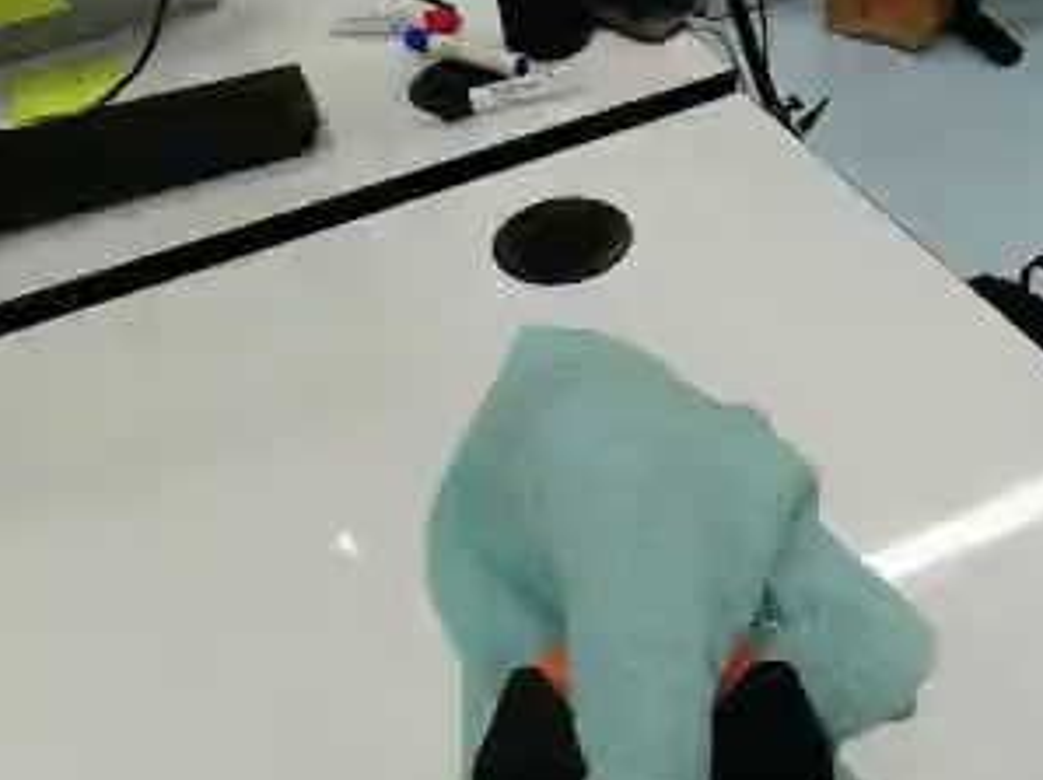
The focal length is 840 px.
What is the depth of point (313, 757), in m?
0.340
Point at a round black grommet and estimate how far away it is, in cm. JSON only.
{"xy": [565, 239], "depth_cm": 53.4}
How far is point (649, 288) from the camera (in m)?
0.504
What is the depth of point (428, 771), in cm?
33.3
